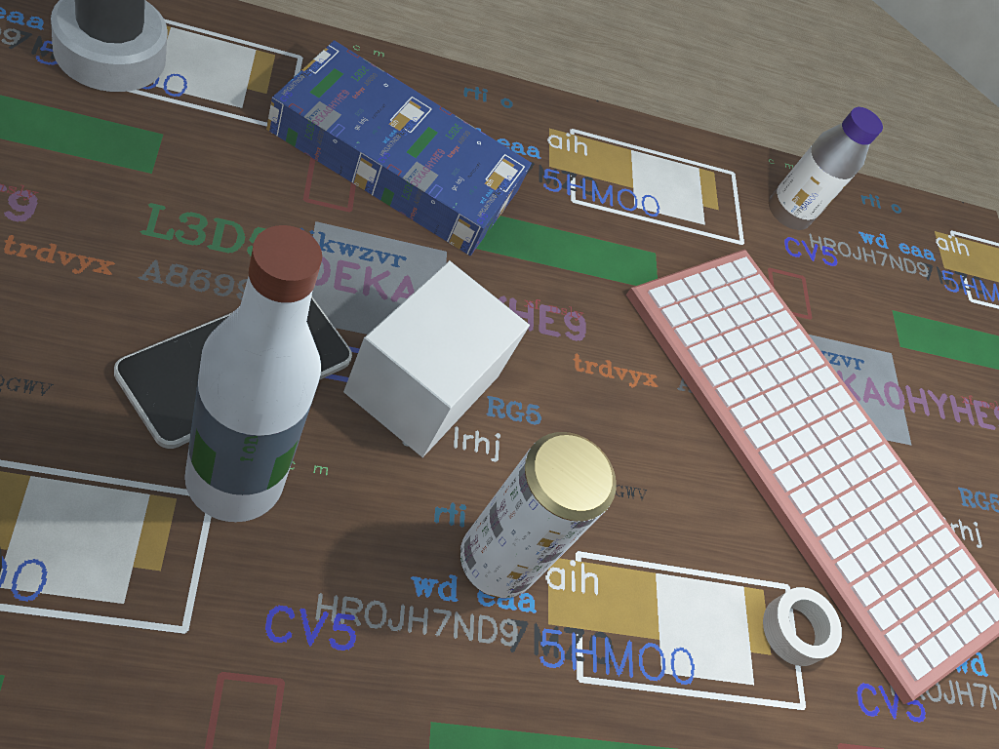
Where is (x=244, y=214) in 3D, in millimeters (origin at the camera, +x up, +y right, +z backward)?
(116, -185, -730)

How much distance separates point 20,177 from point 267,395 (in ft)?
1.06

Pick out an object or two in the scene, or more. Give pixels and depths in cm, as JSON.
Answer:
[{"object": "can", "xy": [538, 514], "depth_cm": 54.0}, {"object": "keyboard", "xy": [824, 470], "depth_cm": 75.6}]

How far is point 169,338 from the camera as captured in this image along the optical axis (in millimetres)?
652

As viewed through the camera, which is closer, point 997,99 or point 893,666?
point 893,666

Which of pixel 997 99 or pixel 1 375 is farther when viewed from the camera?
pixel 997 99

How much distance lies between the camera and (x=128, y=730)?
1.752ft

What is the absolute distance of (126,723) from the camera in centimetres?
53.6

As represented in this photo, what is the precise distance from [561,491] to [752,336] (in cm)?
33.0

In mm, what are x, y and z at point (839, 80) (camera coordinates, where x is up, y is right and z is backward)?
(775, 896, -2654)

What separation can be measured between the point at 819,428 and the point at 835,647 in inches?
6.86

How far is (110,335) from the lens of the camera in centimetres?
64.8

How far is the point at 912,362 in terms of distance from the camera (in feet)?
2.87

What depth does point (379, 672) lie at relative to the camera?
0.59 meters

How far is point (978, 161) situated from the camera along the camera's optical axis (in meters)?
2.66

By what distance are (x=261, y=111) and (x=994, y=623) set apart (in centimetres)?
67.2

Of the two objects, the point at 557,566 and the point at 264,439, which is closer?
the point at 264,439

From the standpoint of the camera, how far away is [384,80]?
795mm
